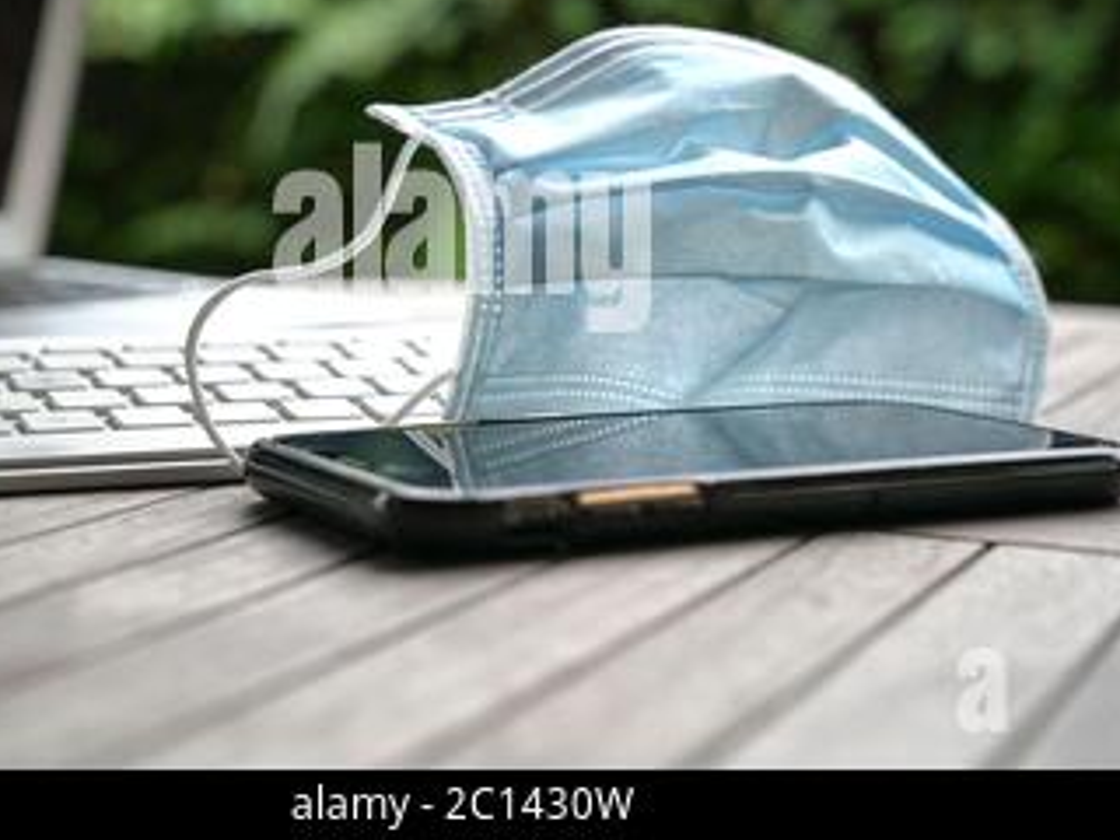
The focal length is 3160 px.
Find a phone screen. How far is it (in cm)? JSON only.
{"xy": [680, 446], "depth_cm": 52.2}
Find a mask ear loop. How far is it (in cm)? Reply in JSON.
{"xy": [292, 278], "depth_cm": 52.6}
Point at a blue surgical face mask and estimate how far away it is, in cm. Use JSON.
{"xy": [715, 239], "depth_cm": 57.1}
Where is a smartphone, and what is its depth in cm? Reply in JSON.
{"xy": [680, 474], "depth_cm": 50.1}
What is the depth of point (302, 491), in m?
0.510
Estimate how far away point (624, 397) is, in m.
0.567
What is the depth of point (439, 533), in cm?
48.2
